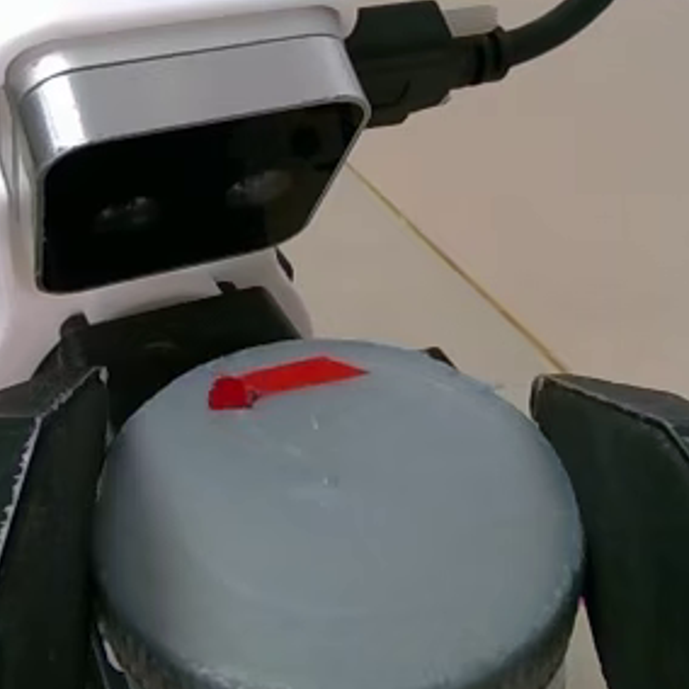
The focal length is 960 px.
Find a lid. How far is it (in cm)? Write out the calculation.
Pixel: (336, 508)
Edge pixels: (95, 557), (581, 557)
Apparent size = 581 - 95 = 486 px
Real size ≈ 4.4 cm
Depth = focal length * real size / apparent size = 960 * 4.4 / 486 = 8.7 cm
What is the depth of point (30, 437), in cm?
7.9
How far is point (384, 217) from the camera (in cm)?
51.7
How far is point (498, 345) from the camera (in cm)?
43.9
